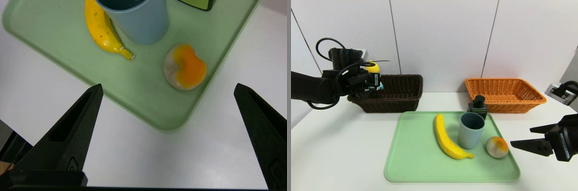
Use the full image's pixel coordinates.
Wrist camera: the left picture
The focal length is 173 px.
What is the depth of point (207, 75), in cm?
24.5
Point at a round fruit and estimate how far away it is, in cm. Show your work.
Location: (184, 66)
Opposite edges: (169, 50), (197, 86)
Span in the image = √((197 − 169)² + (86 − 50)²) = 46 px
Physical span ≈ 5.8 cm
Distance = focal length × physical span ÷ span in the image = 173 × 5.8 ÷ 46 = 21.8 cm
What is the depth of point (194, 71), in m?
0.208
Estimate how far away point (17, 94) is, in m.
0.304
